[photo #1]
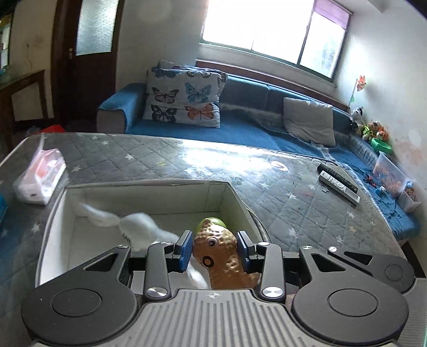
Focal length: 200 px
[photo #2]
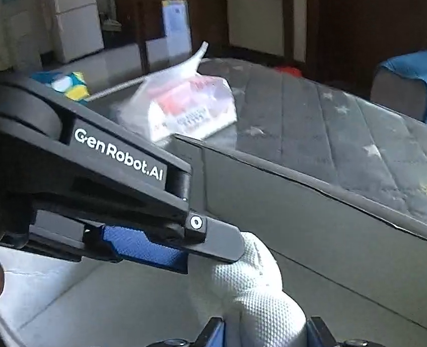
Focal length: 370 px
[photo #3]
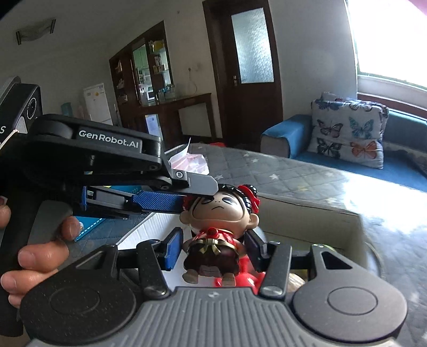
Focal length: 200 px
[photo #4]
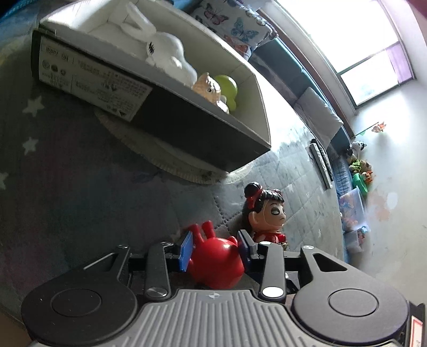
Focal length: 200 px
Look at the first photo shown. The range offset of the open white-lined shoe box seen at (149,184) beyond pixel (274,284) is 23 cm.
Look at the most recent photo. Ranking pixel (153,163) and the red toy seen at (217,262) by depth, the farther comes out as pixel (153,163).
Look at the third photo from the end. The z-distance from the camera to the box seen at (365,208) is 20 cm.
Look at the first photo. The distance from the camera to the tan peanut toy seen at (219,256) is 14 cm.
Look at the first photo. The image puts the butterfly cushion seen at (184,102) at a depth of 143 cm.
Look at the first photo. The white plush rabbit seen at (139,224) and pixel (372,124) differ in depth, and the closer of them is the white plush rabbit seen at (139,224).
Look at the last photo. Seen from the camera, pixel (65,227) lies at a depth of 12 cm.
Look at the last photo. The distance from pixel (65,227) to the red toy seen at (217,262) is 12 cm.
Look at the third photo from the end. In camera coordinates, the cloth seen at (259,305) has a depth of 13 cm.
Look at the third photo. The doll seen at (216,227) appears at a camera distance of 14 cm.
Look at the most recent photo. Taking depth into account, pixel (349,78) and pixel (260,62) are 167 cm apart.
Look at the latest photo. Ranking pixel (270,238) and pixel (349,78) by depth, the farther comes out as pixel (349,78).
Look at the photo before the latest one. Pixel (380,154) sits 103 cm from the camera.
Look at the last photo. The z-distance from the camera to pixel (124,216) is 15 cm.
